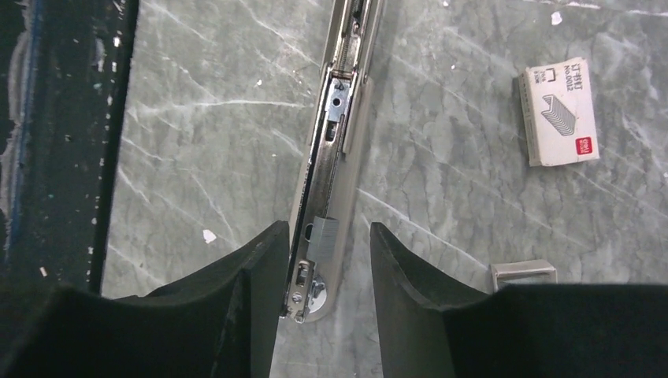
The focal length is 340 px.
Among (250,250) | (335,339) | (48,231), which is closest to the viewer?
(250,250)

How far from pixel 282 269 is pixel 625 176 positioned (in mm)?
194

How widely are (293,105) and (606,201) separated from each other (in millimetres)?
190

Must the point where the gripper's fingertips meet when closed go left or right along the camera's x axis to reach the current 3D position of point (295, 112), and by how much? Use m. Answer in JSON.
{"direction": "left", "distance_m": 0.022}

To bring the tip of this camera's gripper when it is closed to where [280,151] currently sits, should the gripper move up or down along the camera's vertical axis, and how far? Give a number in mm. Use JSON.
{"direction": "up", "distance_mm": 41}

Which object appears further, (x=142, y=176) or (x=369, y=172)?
(x=142, y=176)

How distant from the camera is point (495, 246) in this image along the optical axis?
200mm

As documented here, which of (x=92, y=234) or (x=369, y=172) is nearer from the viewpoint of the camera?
(x=369, y=172)

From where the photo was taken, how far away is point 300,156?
8.37 inches

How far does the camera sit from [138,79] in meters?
0.23

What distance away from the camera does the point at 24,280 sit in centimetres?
24.2

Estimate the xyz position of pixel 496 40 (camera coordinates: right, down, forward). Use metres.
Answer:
(0.089, -0.084, 0.194)

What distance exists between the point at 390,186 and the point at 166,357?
0.17m

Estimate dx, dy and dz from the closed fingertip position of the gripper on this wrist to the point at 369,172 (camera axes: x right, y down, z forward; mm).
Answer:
(24, -27, 58)

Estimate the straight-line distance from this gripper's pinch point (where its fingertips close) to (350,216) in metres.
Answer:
0.06

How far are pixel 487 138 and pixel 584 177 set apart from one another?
0.06m

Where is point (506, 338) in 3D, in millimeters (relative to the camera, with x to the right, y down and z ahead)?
(15, 14, 31)

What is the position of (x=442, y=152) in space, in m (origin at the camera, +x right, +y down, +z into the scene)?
(0.060, -0.021, 0.201)

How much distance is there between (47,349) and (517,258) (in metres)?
0.21

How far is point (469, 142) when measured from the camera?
0.20 metres

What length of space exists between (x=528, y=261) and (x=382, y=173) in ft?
0.32

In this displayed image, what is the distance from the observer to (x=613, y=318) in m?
0.03

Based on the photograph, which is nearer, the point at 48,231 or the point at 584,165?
the point at 584,165

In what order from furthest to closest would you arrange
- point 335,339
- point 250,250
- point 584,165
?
point 335,339
point 584,165
point 250,250

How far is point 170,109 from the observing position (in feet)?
0.73

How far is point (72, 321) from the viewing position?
0.03 metres

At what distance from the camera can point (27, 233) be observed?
240 mm
